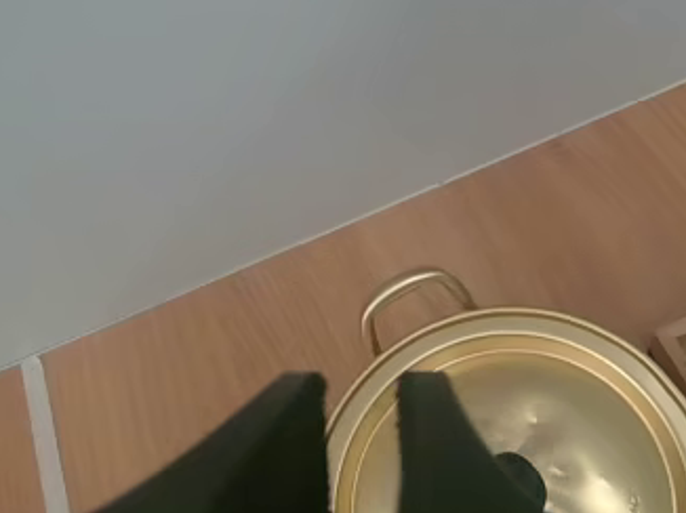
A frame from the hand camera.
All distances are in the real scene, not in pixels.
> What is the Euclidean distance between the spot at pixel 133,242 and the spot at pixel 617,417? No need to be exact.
258 mm
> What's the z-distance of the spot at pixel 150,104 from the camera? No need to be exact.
364 mm
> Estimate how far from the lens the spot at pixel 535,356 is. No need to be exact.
363 mm
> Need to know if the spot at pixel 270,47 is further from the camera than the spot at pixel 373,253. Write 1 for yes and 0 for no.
0
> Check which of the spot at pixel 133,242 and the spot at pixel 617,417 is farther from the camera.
The spot at pixel 133,242
